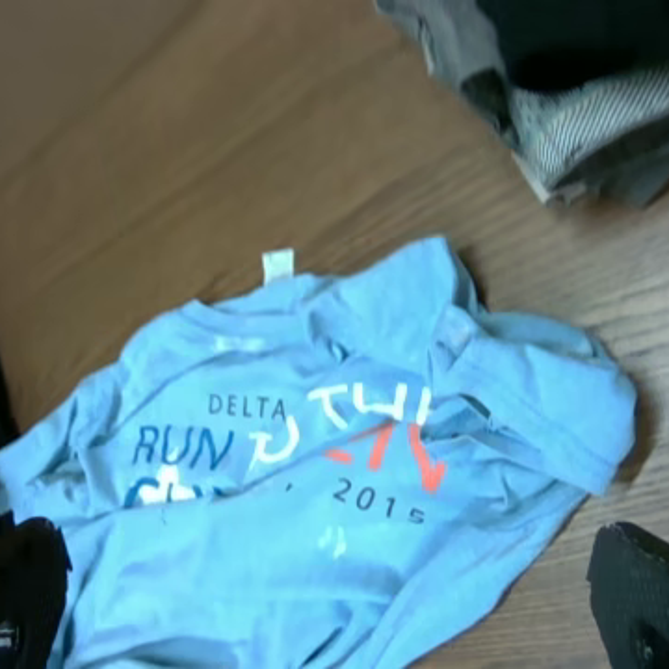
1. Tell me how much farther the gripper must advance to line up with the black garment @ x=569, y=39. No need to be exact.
Roughly 0.16 m.
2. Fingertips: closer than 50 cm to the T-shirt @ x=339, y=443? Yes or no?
yes
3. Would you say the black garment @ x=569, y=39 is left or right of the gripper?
My answer: right.
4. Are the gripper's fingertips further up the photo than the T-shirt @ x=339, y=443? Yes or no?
No.
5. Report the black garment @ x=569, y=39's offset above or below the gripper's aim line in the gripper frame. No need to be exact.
Move the gripper 0.08 m up.
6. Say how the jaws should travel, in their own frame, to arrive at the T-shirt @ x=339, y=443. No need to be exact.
You'd move 0.01 m right, 0.15 m down and 0.25 m forward.
